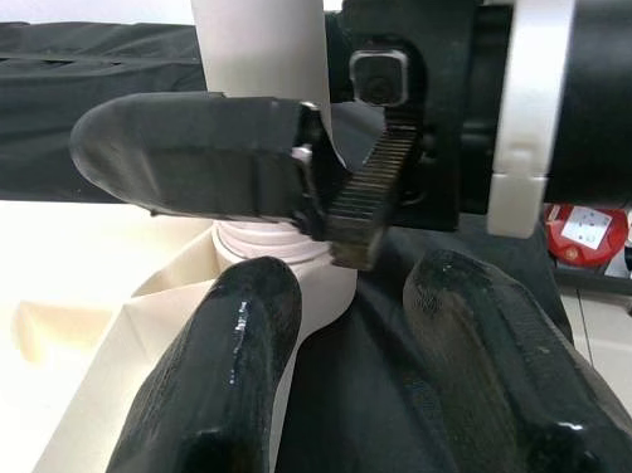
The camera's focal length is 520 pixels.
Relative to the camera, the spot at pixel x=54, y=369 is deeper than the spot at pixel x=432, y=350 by 9 cm.
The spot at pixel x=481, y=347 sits 7 cm from the camera.
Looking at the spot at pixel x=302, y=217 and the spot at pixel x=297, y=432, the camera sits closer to the spot at pixel x=302, y=217.
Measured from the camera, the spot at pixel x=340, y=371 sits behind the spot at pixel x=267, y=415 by 13 cm.
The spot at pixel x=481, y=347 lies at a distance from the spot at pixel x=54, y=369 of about 17 cm.
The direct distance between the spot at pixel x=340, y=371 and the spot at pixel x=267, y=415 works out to 14 cm.
